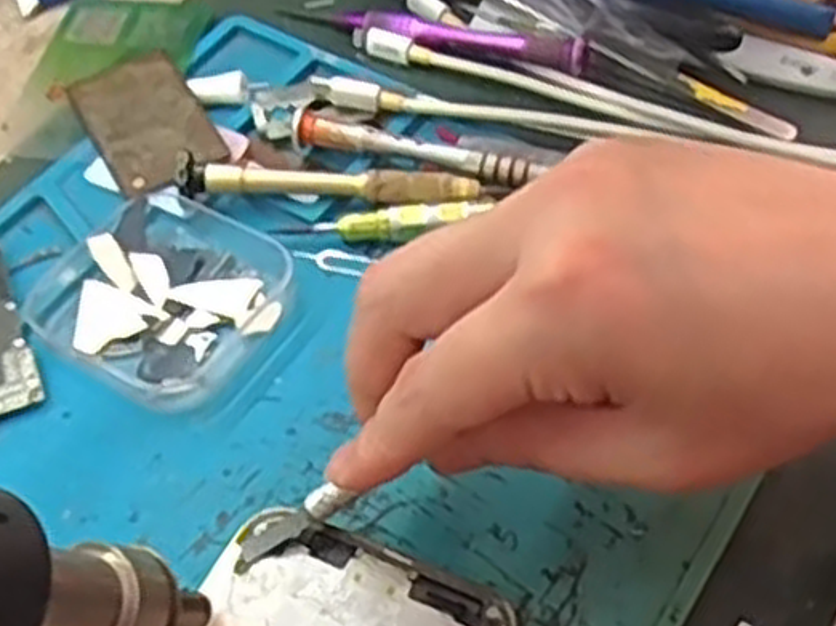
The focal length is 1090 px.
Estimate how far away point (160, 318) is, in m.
0.32
